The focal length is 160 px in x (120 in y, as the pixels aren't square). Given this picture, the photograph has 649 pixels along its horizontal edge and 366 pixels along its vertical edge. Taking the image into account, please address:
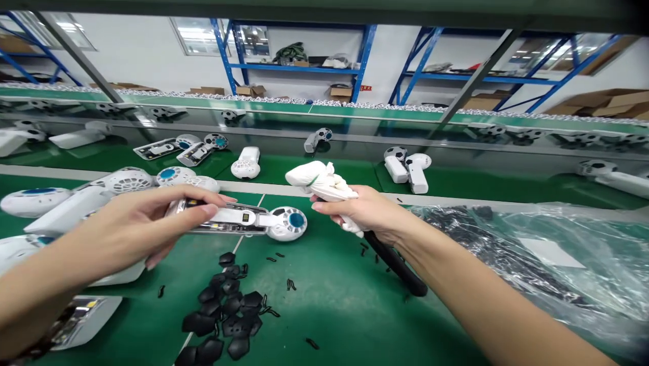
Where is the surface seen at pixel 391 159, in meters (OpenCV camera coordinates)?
(0.182, -0.084, 0.451)

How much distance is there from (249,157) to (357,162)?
1.030ft

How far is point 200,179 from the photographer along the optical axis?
0.923 feet

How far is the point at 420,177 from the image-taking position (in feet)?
1.28

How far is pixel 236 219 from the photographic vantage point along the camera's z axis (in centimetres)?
17.1

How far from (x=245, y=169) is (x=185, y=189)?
234mm

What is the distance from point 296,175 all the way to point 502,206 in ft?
1.53

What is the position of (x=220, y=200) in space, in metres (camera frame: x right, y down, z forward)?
(-0.103, 0.023, 0.150)

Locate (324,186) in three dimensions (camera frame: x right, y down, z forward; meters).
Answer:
(0.000, 0.006, 0.190)

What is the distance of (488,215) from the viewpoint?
35.4 centimetres

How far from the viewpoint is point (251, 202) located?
34.5 cm

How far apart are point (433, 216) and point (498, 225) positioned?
0.383ft

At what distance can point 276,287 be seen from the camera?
200 millimetres

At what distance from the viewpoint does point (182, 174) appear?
0.975 ft

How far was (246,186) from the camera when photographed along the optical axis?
0.38 meters

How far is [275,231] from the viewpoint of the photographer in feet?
0.71
